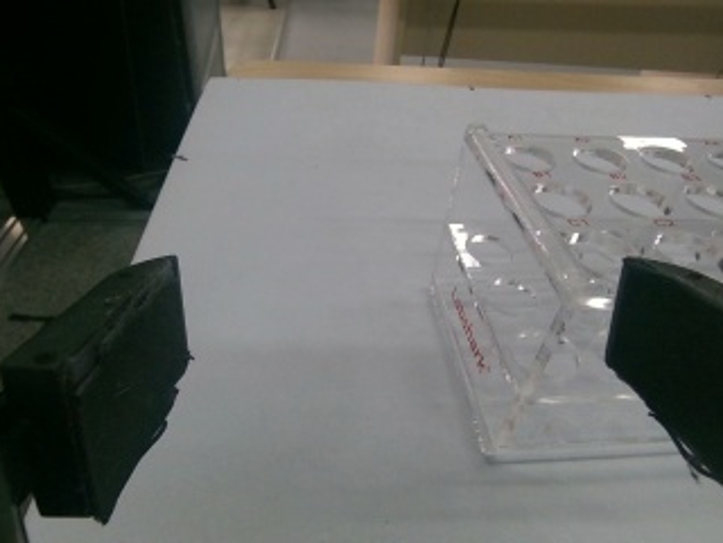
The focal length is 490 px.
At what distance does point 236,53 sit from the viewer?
7.896 feet

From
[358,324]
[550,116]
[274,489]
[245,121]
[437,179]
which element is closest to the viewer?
[274,489]

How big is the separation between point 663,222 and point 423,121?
0.22 m

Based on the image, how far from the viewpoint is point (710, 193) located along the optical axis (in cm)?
14.9

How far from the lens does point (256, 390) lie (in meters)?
0.17

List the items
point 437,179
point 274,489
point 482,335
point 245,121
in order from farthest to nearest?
point 245,121, point 437,179, point 482,335, point 274,489

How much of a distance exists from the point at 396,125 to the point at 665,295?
0.27 meters

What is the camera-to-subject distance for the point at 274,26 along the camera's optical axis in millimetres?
2783

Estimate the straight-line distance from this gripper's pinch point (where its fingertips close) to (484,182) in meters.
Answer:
0.06

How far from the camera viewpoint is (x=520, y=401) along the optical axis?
13.5 centimetres

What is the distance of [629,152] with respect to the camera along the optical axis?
0.537ft

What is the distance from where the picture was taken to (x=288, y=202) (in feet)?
0.82

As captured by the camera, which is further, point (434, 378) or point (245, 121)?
point (245, 121)

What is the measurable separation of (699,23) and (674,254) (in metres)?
1.74

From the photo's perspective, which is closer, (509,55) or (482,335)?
(482,335)

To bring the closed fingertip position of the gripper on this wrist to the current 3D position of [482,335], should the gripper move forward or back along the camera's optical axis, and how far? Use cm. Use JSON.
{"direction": "forward", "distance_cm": 4.7}

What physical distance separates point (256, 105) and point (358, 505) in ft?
0.90

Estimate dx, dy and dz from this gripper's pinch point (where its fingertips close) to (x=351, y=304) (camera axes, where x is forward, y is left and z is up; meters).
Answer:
(0.085, 0.010, -0.006)

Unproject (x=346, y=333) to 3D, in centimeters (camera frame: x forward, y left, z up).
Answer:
(18.7, 0.6, -2.4)

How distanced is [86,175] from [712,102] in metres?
1.43

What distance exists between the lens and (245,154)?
0.927ft

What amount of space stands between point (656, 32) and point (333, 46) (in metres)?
1.59

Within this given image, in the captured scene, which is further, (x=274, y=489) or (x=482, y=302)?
(x=482, y=302)

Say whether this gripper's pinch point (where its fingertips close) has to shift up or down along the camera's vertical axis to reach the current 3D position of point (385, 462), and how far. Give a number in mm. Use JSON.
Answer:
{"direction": "down", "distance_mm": 51}

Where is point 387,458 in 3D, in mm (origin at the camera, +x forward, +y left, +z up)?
(151, -8, -57)

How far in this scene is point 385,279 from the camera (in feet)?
0.70

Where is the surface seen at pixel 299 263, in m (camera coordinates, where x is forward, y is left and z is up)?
(0.215, 0.027, 0.003)
